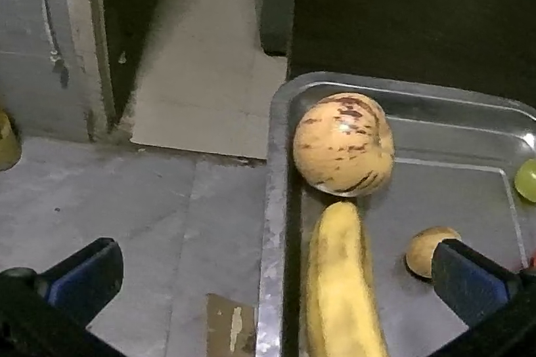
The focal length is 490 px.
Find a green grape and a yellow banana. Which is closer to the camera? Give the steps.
Green grape: at (533, 181), depth ~ 27.1 cm
Yellow banana: at (343, 329), depth ~ 18.5 cm
Depths: 18.5 < 27.1
Closer: yellow banana
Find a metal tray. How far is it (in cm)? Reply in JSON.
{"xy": [460, 142], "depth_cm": 30.7}
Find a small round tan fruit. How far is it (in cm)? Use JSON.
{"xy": [420, 249], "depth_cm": 23.0}
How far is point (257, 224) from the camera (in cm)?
109.3
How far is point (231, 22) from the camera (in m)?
1.527
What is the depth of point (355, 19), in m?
0.381
